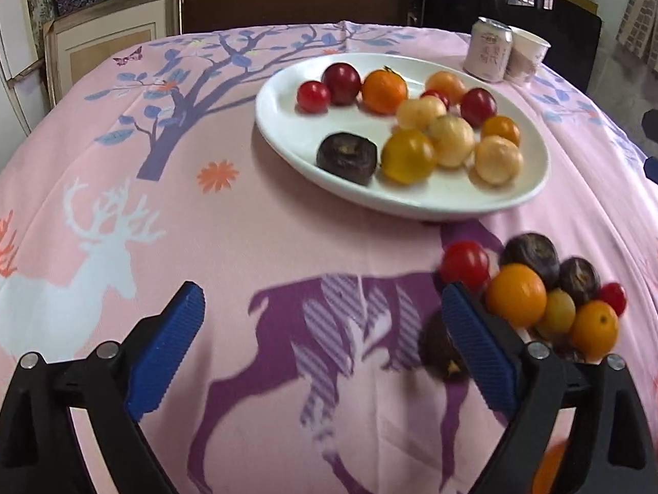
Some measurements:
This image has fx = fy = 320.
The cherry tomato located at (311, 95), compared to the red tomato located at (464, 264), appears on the left side in the image.
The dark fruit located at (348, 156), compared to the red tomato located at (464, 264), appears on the left side in the image.
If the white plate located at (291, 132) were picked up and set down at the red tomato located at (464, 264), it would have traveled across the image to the right.
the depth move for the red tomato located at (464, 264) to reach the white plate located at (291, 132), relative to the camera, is farther
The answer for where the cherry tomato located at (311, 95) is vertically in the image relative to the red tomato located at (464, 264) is up.
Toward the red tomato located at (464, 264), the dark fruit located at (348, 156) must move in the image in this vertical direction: down.
